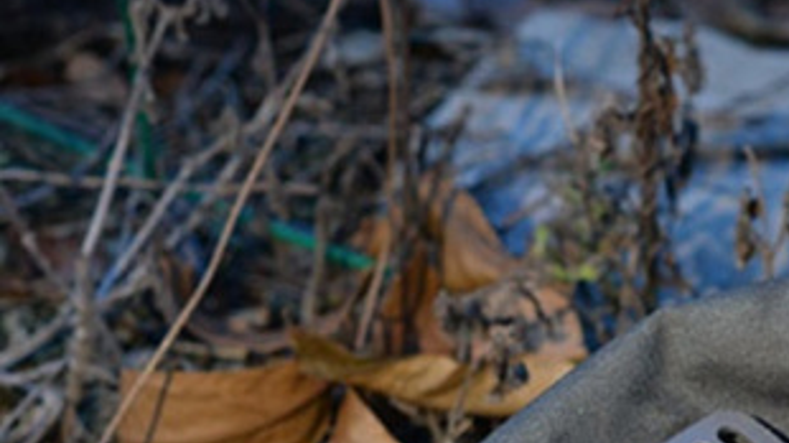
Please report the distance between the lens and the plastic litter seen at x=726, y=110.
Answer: 5.6 feet
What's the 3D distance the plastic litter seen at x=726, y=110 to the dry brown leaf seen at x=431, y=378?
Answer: 1.2 feet
